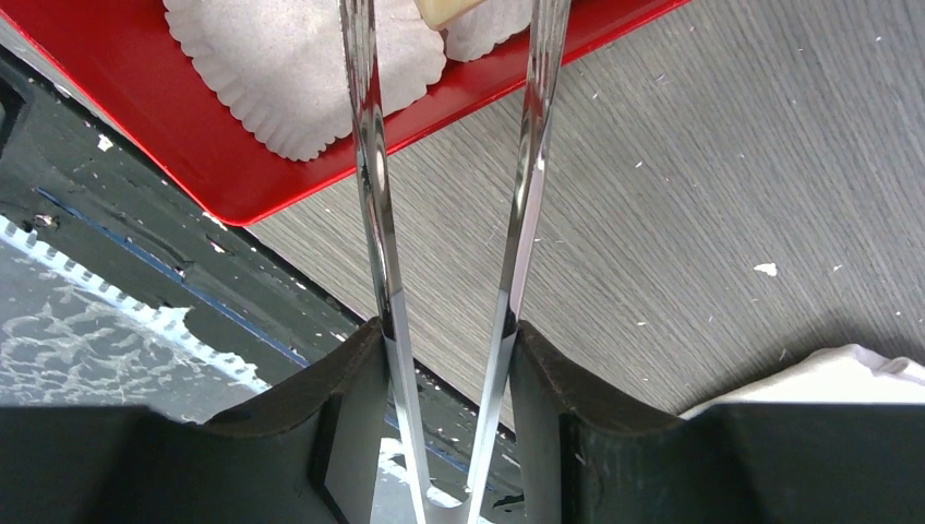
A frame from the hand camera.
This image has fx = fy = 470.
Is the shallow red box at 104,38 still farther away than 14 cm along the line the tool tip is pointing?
No.
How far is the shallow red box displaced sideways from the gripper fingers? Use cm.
left by 10.3
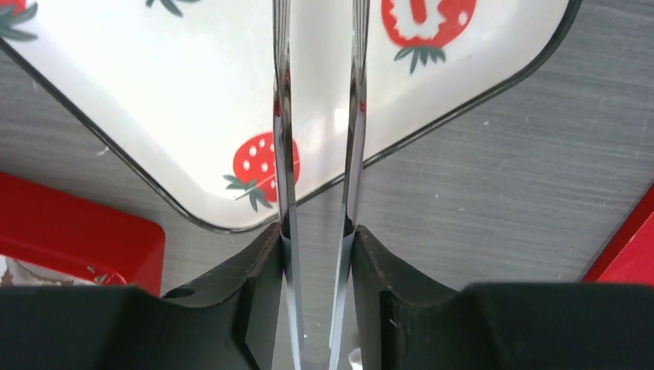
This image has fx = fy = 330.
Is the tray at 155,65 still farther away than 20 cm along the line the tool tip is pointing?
No.
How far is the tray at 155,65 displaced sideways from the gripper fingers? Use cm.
left by 9.8
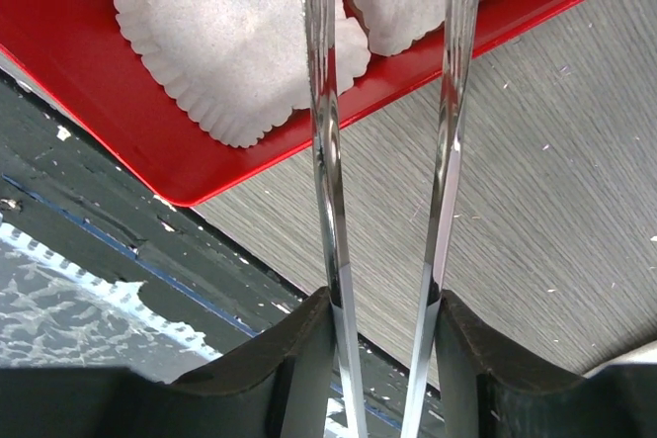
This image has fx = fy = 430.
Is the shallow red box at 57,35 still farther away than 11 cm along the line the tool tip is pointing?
No.
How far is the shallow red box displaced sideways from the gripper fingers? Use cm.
left by 10.7
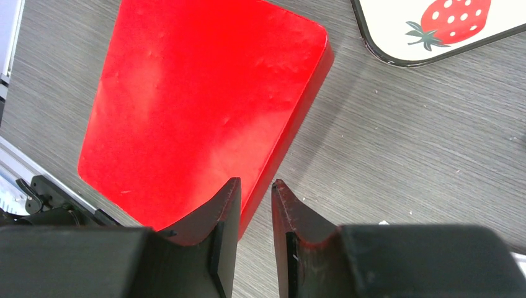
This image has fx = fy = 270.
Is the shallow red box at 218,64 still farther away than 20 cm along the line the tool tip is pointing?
No.
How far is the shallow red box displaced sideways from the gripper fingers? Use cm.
left by 3.3
